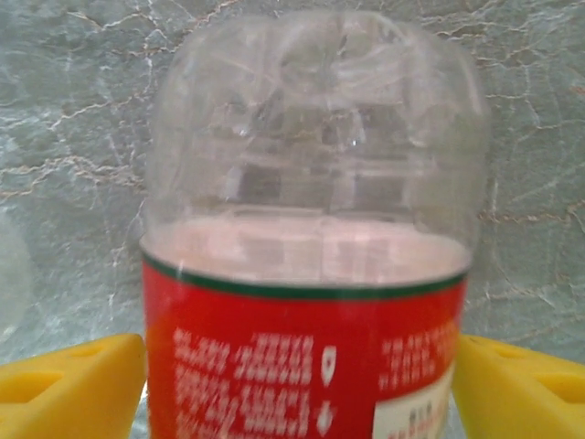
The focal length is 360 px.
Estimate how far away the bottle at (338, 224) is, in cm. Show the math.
Actual size: about 10.1 cm
Edges: (146, 224), (477, 224)
Size in pixels = 477 - 146 = 331 px
Depth = focal length * actual size / size in pixels = 360 * 10.1 / 331 = 11.0 cm
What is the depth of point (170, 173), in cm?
10.3
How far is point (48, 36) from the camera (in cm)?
9.6
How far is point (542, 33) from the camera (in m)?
0.10
